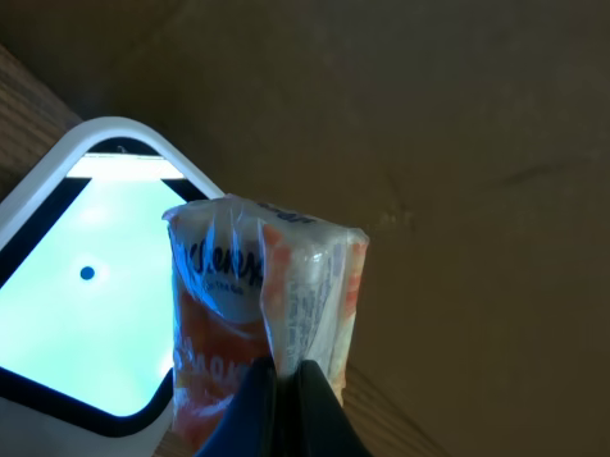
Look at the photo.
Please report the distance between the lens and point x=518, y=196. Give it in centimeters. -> Maybe 20.9 centimeters.
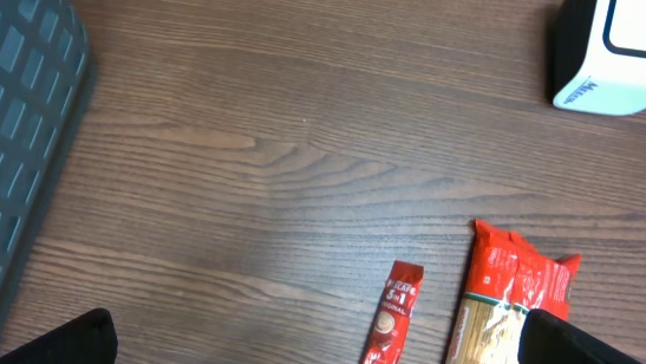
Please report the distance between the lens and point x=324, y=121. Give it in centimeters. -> Maybe 36.4 centimeters.
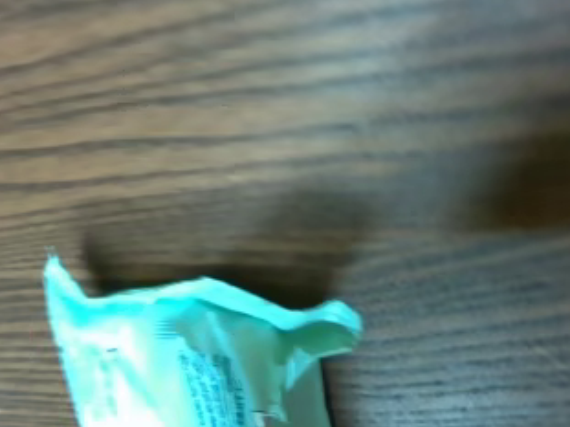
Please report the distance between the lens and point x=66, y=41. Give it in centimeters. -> Maybe 14.8 centimeters.
